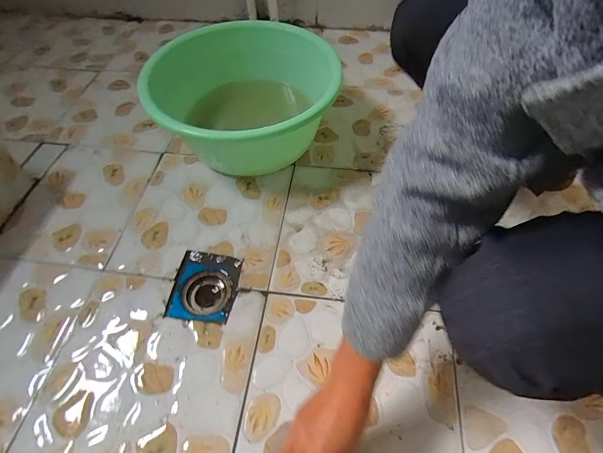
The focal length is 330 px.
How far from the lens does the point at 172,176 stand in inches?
29.39

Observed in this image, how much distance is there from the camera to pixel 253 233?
64.9cm

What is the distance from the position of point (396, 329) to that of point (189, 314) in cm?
38.4

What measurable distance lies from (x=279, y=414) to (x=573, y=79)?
49.2 cm

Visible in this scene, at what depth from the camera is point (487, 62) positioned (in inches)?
8.12

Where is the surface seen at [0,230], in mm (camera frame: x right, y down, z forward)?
(-591, 8, 669)

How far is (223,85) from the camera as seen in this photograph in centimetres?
79.7

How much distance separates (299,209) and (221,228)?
159 mm

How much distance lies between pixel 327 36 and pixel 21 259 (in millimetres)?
983

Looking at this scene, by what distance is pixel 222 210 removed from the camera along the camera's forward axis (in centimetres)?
68.9

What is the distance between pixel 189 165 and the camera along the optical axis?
2.517ft

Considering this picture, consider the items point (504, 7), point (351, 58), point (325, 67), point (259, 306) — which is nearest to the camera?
point (504, 7)

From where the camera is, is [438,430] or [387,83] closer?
[438,430]

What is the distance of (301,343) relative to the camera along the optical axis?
53.0 cm

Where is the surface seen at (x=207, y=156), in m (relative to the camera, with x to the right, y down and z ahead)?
(-0.206, -0.152, 0.739)

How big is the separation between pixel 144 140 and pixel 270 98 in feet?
1.07

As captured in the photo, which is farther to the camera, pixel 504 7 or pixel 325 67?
pixel 325 67

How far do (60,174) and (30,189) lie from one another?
65mm

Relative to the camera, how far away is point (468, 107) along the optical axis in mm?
223

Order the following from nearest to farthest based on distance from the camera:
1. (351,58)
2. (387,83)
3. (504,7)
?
(504,7), (387,83), (351,58)

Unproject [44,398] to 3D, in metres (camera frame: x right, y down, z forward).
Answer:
(-0.381, 0.254, 0.499)

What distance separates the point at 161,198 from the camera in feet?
2.34

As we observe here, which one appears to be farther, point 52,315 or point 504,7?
point 52,315
